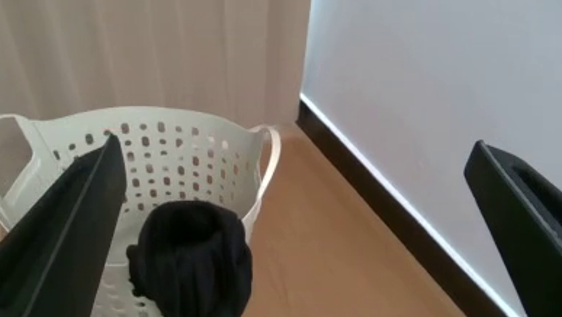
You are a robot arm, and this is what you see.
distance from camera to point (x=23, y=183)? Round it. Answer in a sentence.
Point (x=23, y=183) sits about 80 cm away.
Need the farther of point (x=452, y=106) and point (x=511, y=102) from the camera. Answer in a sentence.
Point (x=452, y=106) is the more distant one.
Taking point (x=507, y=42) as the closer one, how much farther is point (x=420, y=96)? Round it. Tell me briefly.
19 cm behind.
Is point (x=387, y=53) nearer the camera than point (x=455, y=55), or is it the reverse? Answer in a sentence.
Point (x=455, y=55) is the nearer one.
